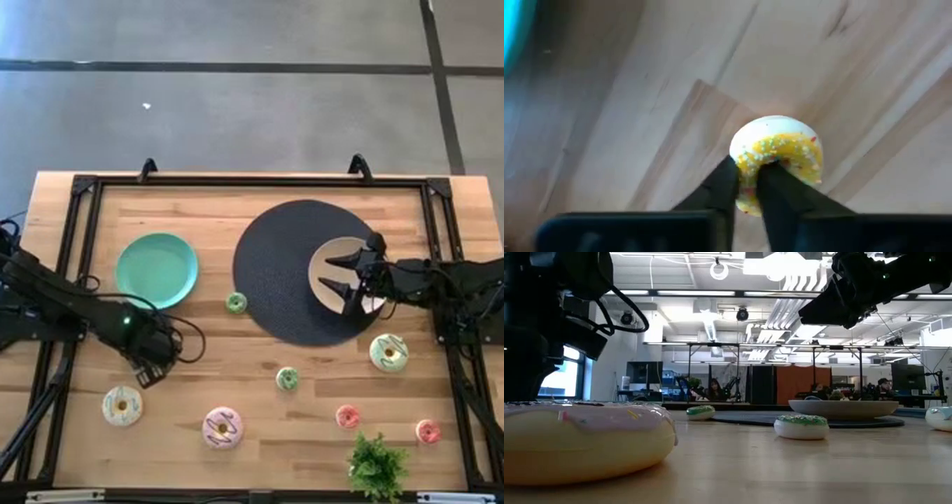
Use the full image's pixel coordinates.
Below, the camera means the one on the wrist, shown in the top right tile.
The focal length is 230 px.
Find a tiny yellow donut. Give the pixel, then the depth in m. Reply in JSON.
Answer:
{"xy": [783, 145], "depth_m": 0.086}

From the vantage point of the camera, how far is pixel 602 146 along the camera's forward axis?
0.387 feet

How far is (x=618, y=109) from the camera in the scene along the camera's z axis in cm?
11.0

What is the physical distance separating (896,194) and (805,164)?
76mm

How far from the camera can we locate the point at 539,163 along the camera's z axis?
12.3 centimetres

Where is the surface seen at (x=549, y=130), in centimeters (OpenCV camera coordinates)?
(-9.3, 0.1, 11.5)

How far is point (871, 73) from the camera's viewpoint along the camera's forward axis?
10.1 cm

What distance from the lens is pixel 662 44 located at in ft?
0.321

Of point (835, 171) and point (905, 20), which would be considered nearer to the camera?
point (905, 20)

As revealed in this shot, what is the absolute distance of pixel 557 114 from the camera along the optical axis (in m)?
0.111

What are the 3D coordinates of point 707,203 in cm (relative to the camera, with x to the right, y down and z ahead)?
(-0.6, 2.1, 6.2)

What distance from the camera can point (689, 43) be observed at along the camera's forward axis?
9.8cm

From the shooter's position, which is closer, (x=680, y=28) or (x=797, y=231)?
(x=797, y=231)

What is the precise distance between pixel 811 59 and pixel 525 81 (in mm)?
132

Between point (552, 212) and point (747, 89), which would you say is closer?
point (747, 89)

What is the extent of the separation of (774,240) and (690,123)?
0.064 metres

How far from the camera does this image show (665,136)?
115mm

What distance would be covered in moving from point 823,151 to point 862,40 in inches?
2.13
